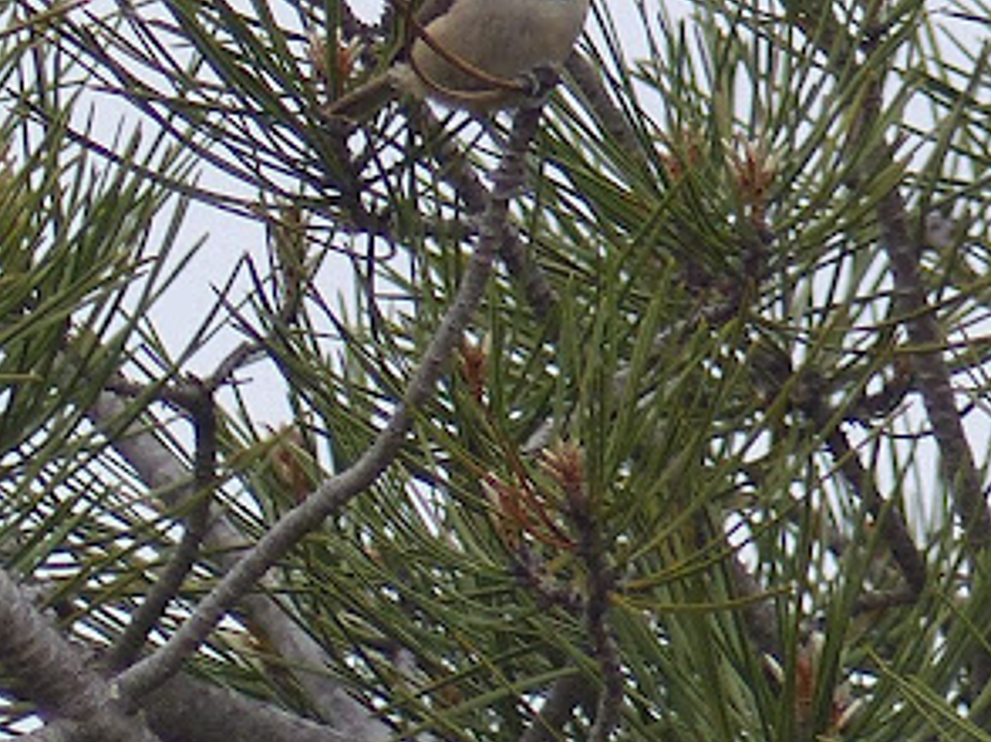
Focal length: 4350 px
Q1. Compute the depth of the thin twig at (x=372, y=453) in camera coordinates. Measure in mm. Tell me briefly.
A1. In camera coordinates, the thin twig at (x=372, y=453) has a depth of 1109 millimetres.

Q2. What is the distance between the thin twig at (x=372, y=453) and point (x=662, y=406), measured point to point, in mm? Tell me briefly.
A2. As the crow flies, the thin twig at (x=372, y=453) to point (x=662, y=406) is 76 millimetres.

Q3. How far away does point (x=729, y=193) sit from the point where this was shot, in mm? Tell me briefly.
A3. Point (x=729, y=193) is at a depth of 1219 millimetres.

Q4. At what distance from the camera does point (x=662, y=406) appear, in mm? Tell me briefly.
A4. The estimated depth of point (x=662, y=406) from the camera is 1123 millimetres.

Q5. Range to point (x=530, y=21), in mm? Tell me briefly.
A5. From where the picture was taken, point (x=530, y=21) is about 1159 millimetres away.

